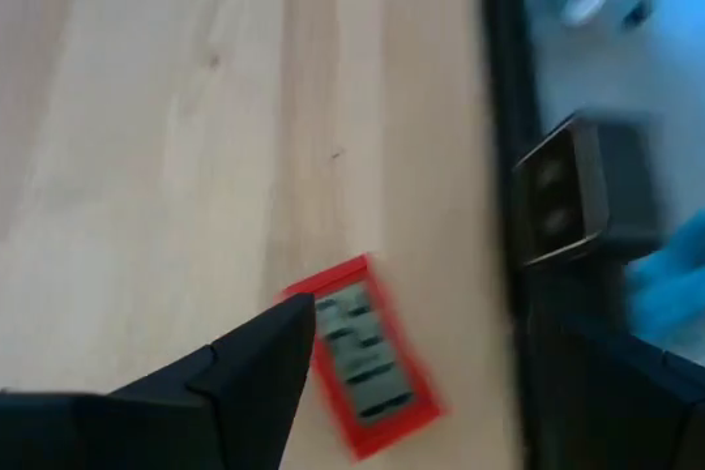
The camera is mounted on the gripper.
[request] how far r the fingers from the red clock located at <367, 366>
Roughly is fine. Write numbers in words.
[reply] five centimetres
